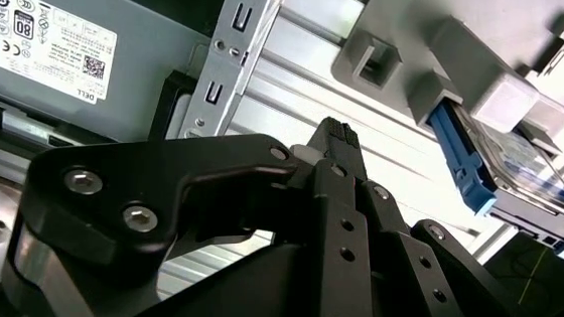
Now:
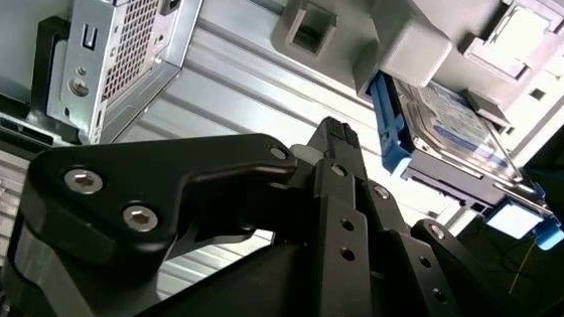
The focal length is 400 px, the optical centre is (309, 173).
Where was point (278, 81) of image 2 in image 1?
[334, 108]
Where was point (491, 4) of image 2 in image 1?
[546, 38]
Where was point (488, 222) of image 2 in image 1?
[559, 254]
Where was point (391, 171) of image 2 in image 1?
[476, 210]
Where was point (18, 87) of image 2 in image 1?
[134, 132]
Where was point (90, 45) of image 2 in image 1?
[212, 100]
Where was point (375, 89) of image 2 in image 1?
[437, 120]
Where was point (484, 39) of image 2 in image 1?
[539, 71]
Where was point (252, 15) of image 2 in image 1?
[314, 47]
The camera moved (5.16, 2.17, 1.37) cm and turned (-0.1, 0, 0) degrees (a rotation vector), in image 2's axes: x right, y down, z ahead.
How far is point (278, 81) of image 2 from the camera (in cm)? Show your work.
Same point in image 1: (334, 108)
Lens distortion: small
Corrected for the turn = (334, 108) rotated by (0.1, 0, 0) degrees = (334, 107)
Disparity in x = 334 - 278 = 56 px
Pixels from centre = 334 - 309 = 25 px
Depth = (focal length × move right - pixels from centre × move ahead) / disparity = (400 × 5.16 - 25 × 1.37) / 56 = (2064 - 34.25) / 56 = 2029.75 / 56 = 36.2 cm
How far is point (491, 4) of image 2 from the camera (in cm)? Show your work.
Same point in image 1: (546, 38)
Lens distortion: small
Corrected for the turn = (546, 38) rotated by (0.1, 0, 0) degrees = (546, 37)
Disparity in x = 546 - 491 = 55 px
Pixels from centre = 546 - 309 = 237 px
Depth = (focal length × move right - pixels from centre × move ahead) / disparity = (400 × 5.16 - 237 × 1.37) / 55 = (2064 - 324.69) / 55 = 1739.31 / 55 = 31.6 cm
